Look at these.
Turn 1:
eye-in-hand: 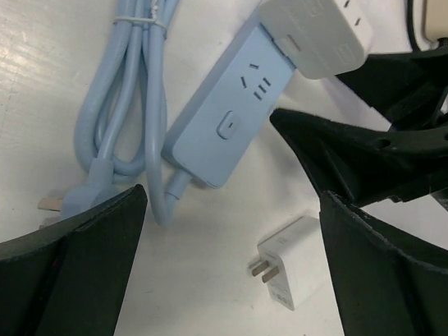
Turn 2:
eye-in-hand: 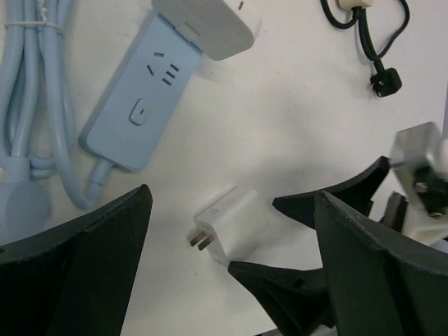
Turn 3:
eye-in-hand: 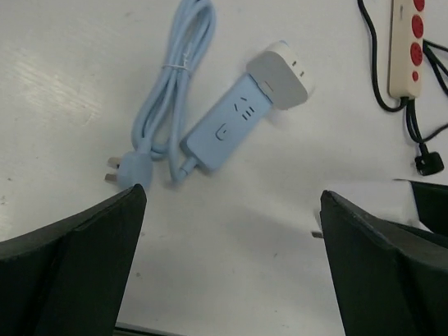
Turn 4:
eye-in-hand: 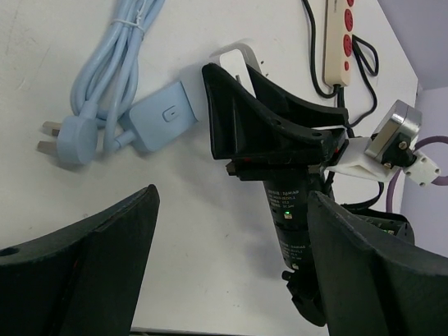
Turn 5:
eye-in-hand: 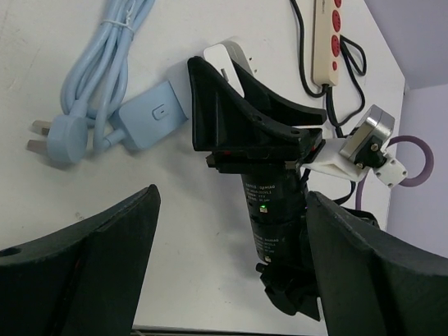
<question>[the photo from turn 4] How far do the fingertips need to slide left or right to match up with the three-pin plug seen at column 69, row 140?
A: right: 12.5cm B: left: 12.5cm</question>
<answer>B</answer>
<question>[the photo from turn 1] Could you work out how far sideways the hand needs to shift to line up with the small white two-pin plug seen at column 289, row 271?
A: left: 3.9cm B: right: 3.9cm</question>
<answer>B</answer>
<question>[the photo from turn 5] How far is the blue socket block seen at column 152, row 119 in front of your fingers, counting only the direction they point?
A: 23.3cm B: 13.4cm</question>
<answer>B</answer>
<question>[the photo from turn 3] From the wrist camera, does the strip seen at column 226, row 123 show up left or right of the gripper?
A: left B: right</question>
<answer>A</answer>
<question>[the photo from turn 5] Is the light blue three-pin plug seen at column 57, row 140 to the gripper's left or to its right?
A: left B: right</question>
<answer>A</answer>
